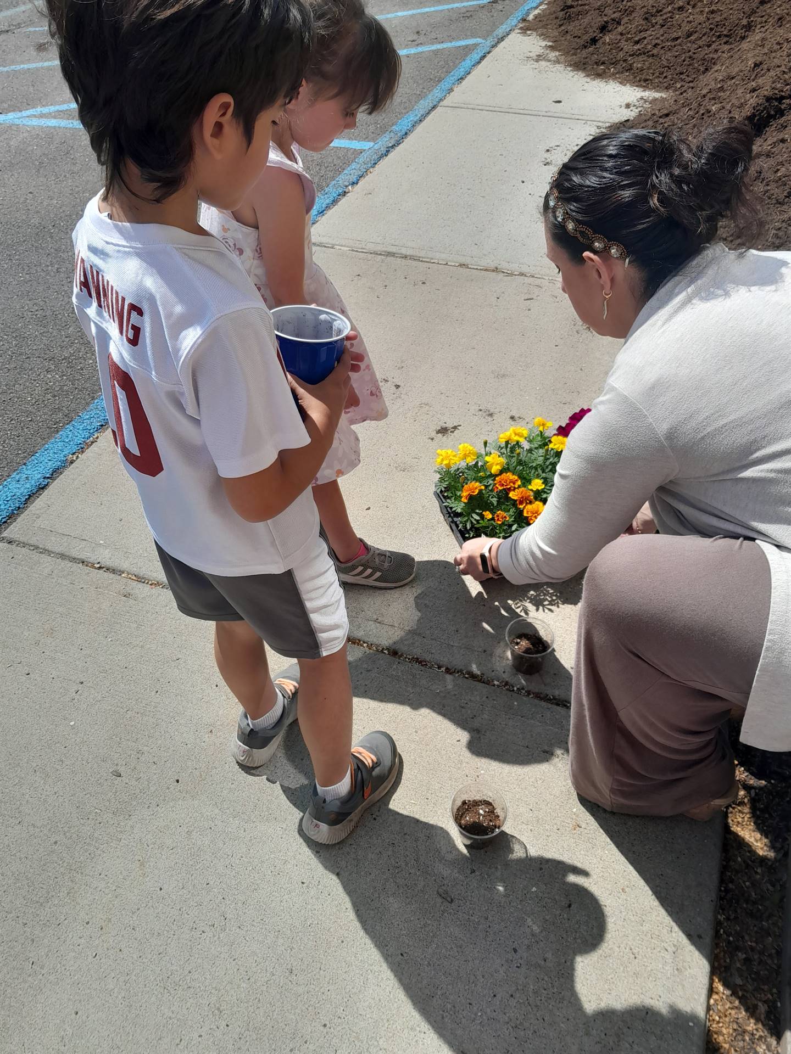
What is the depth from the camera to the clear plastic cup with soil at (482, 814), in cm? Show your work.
Edge pixels: (478, 781), (478, 848)
True size across the line of sight: about 17.3 cm
Apparent size = 848 - 781 = 67 px
Focal length: about 790 px
Depth = focal length * true size / apparent size = 790 * 17.3 / 67 = 204.0 cm
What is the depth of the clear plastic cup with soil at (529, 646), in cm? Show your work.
Edge pixels: (529, 618), (529, 674)
True size across the line of sight: about 17.2 cm
Apparent size = 674 - 618 = 56 px
Depth = focal length * true size / apparent size = 790 * 17.2 / 56 = 242.6 cm
